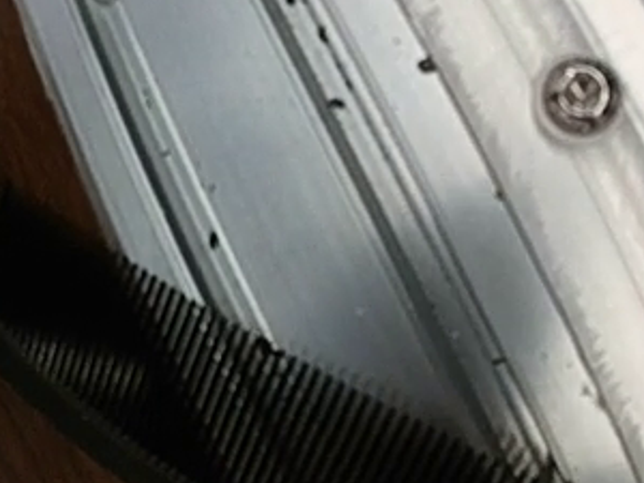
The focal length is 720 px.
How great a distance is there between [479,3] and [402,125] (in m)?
0.020

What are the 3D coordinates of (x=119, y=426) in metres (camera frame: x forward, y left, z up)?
(0.114, 0.034, -0.030)

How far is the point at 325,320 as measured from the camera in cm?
10.4

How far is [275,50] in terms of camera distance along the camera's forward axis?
105mm

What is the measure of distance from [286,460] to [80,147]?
62 mm

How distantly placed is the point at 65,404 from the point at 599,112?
0.319ft

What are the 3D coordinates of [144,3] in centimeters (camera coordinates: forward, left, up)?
(11.3, 2.9, 3.9)

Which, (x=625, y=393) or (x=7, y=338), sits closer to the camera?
(x=625, y=393)

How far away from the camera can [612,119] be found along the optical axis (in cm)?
8.5

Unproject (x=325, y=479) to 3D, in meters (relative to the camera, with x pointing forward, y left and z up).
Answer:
(0.103, 0.000, -0.035)

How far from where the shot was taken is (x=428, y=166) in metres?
0.098

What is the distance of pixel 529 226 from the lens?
92 millimetres

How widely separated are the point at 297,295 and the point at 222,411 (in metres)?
0.022

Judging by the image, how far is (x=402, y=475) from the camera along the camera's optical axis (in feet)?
0.327

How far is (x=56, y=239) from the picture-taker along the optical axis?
120 mm

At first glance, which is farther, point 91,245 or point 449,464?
point 91,245

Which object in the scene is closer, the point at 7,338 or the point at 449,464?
the point at 449,464

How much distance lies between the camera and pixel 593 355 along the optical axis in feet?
0.296

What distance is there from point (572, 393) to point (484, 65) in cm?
4.6

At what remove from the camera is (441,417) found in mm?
99

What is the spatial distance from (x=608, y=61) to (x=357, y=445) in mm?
64
